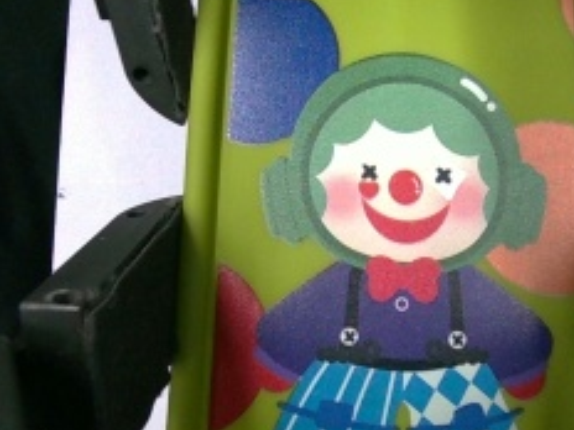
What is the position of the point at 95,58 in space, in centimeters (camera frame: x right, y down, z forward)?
(-6.8, -5.7, 19.9)

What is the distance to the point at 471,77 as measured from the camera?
0.263 ft

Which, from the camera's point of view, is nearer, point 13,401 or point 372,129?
point 13,401

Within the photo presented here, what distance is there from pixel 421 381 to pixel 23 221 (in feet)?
0.694

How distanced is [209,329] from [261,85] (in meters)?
0.038

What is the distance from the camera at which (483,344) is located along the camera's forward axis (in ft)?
0.245

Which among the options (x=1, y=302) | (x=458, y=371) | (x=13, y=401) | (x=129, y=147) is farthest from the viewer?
(x=1, y=302)

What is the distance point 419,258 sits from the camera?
7.7cm

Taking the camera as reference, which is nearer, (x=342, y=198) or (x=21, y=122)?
(x=342, y=198)

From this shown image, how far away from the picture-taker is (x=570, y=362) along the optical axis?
73 millimetres

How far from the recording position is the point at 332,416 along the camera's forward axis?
0.248 ft

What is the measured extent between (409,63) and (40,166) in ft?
0.663

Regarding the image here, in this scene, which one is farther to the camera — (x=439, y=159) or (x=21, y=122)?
(x=21, y=122)

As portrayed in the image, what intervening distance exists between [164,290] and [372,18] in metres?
0.052

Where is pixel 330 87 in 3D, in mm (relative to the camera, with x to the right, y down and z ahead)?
(7, -20, 82)

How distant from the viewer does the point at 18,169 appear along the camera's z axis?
0.790 ft

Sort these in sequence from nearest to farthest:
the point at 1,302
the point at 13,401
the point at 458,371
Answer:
1. the point at 13,401
2. the point at 458,371
3. the point at 1,302

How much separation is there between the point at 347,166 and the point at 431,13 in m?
0.029

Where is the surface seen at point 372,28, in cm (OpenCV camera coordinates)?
(1.4, -3.0, 8.3)

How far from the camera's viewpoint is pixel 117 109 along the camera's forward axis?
195 mm

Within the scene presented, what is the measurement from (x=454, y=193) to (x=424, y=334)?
2.1 cm

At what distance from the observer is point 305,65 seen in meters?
0.083

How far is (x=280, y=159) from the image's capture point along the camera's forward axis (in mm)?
81
